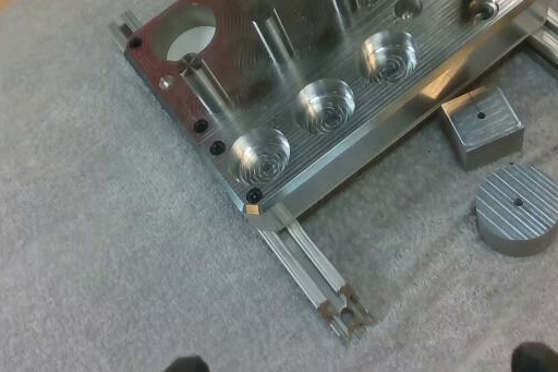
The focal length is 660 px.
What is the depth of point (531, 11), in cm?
42.9
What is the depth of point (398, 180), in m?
0.451
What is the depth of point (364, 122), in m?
0.409
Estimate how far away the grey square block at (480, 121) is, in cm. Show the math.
Real size ≈ 4.6 cm
Edges: (468, 93), (497, 158)
Size in the image = √((497 - 468)² + (158 - 93)²) = 71 px
Distance = focal length × real size / size in the image = 660 × 4.6 / 71 = 42.8 cm
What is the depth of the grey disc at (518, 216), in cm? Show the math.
Real size ≈ 5.5 cm
Edges: (518, 165), (518, 255)
Size in the image = 255 - 165 = 90 px
Distance = focal length × real size / size in the image = 660 × 5.5 / 90 = 40.3 cm
